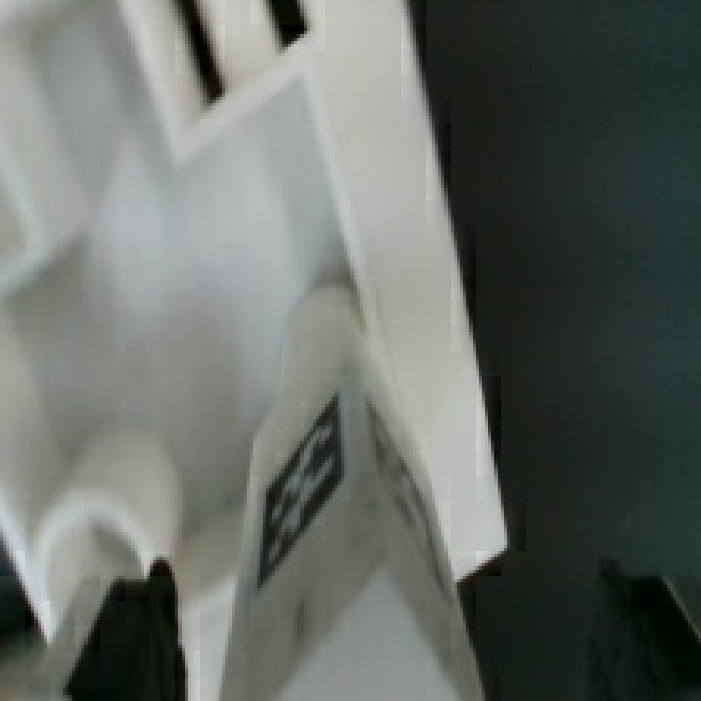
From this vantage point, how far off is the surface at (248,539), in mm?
101
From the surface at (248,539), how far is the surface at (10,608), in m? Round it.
0.11
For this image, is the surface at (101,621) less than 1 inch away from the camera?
Nope.
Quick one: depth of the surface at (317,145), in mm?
140
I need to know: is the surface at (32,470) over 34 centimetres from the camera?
Nope.
